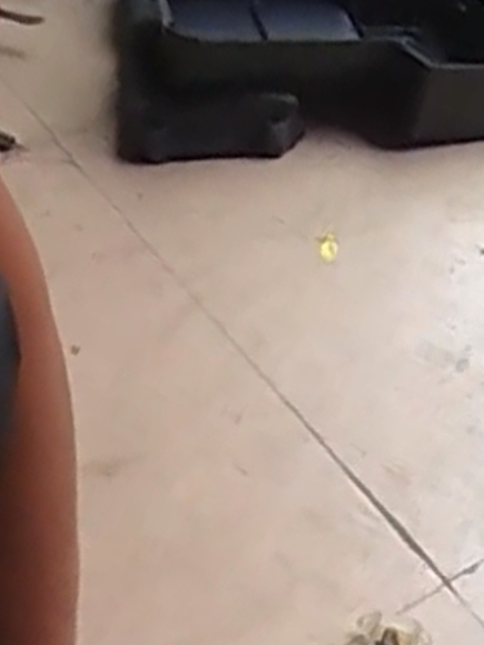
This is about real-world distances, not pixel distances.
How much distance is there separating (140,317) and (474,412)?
0.28 meters

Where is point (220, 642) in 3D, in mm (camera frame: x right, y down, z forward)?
(-14, 210, 687)

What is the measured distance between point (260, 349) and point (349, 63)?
1.129 ft

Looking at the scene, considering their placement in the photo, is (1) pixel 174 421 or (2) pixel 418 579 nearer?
(2) pixel 418 579

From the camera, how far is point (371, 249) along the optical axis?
0.96 meters

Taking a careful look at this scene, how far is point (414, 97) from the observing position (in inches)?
41.05

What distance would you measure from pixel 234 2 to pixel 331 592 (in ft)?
2.14

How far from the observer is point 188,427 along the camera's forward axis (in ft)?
2.66

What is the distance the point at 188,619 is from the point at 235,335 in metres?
0.25

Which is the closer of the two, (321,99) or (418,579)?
(418,579)

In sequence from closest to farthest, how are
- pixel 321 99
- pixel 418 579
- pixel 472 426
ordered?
pixel 418 579, pixel 472 426, pixel 321 99

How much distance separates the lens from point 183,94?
1022 mm

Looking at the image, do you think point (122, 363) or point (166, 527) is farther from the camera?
point (122, 363)

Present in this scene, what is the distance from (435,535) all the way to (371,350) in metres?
0.18

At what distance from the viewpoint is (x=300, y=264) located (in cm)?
94.5

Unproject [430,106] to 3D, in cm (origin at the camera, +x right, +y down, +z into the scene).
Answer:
(18.4, -20.9, 104.7)

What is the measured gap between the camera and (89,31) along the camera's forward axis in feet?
4.12

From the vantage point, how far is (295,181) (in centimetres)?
102.4

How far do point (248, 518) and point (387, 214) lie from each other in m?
0.37

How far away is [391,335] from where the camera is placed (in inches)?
34.41

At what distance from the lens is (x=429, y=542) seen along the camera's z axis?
727mm

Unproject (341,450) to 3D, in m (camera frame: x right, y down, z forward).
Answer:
(0.074, 0.096, 0.788)

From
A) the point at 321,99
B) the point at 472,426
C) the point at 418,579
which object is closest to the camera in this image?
the point at 418,579
